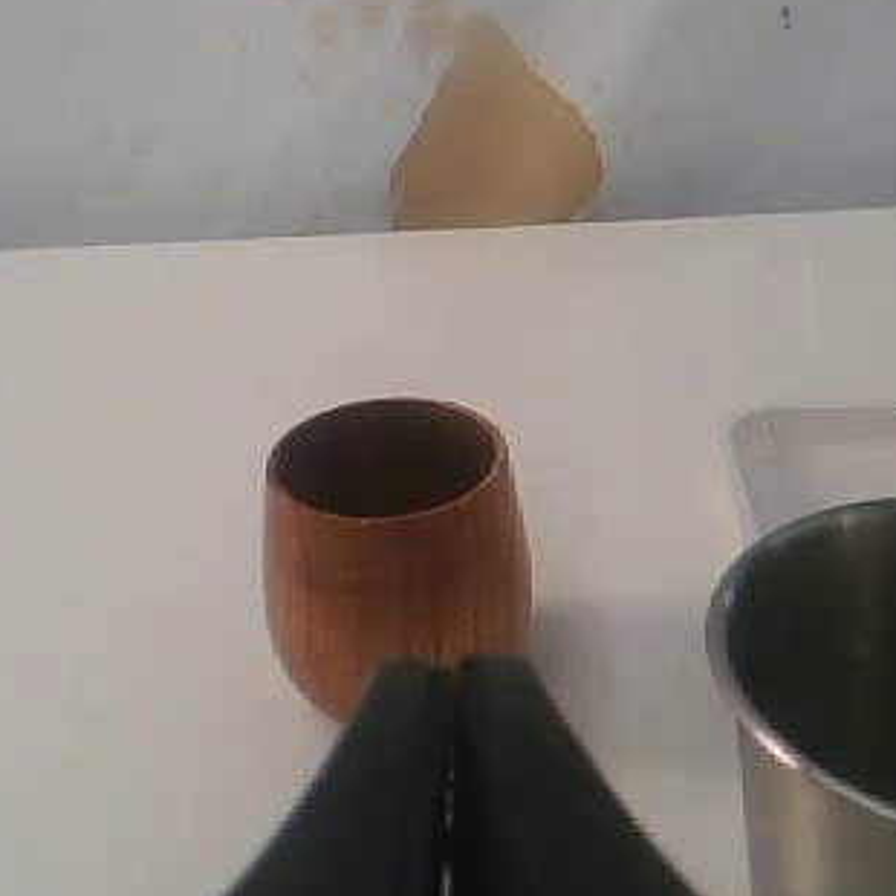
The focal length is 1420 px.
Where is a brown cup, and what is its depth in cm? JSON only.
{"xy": [394, 539], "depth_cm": 35.2}
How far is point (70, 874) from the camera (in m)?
0.37
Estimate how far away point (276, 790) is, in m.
0.39
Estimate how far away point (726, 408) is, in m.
0.55
